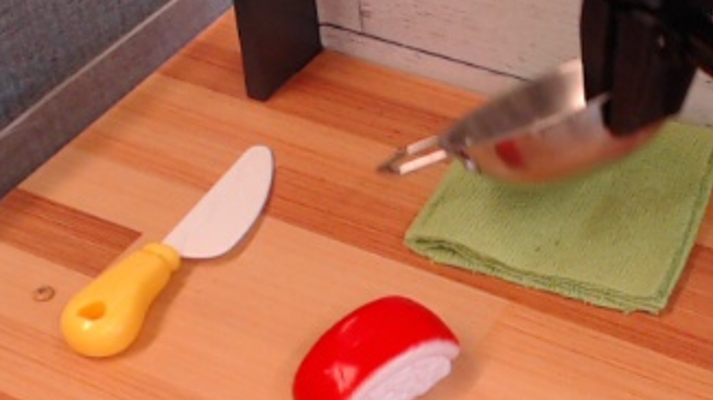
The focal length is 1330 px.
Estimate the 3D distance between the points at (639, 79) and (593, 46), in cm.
2.2
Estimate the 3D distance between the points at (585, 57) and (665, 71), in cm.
3.6
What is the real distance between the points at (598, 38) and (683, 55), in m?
0.031
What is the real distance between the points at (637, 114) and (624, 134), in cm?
1.3
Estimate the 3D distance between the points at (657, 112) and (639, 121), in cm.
1.2
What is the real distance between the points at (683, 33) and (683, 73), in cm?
3.0
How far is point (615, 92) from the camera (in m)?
0.450
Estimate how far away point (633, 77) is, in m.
0.424
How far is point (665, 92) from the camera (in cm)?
43.9
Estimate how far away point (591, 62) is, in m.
0.438
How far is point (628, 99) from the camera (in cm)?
43.1
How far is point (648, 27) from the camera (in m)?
0.406
